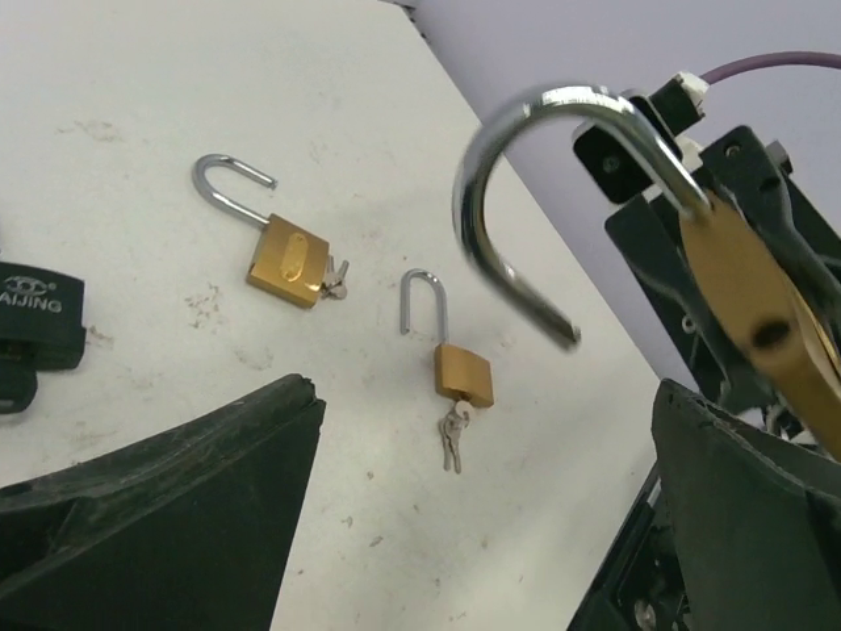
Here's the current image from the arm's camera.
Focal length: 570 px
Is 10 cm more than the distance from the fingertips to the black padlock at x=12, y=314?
no
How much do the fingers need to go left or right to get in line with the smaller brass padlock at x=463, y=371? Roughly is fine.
3 cm to the left
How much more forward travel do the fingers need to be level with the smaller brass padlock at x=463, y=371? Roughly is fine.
20 cm
